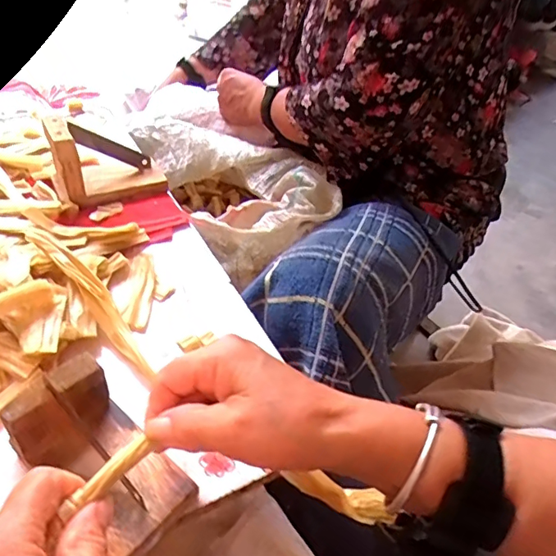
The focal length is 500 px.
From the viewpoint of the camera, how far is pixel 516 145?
5.396 ft

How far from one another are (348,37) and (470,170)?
24.1 centimetres

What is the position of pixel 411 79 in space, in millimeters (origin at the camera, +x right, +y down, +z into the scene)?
(145, -215, 545)

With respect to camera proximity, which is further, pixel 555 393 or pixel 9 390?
pixel 555 393

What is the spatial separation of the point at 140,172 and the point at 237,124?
0.850 ft

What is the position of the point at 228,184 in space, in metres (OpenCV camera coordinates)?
(-0.074, -0.141, 0.752)

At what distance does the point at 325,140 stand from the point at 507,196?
0.967 m

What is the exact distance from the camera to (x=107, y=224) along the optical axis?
1.644ft

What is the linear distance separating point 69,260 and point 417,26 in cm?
41.1

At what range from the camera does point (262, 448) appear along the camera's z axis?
246 mm

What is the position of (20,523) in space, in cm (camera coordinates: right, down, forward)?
(-10.7, 10.2, 20.8)

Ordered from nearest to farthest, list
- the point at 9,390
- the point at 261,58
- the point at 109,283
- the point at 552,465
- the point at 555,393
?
the point at 552,465 → the point at 9,390 → the point at 109,283 → the point at 555,393 → the point at 261,58

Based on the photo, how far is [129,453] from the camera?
26.3 centimetres

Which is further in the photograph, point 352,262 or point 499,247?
point 499,247

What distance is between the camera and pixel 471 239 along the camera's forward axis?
28.23 inches

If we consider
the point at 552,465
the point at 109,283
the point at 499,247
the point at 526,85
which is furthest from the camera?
the point at 526,85

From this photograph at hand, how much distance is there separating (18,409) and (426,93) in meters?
0.513

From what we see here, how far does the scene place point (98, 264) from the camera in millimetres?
439

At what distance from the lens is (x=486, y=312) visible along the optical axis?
998mm

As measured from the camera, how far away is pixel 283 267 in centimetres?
49.5

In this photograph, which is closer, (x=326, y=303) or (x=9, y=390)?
(x=9, y=390)

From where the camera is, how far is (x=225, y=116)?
0.762 metres

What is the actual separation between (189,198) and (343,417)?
543mm
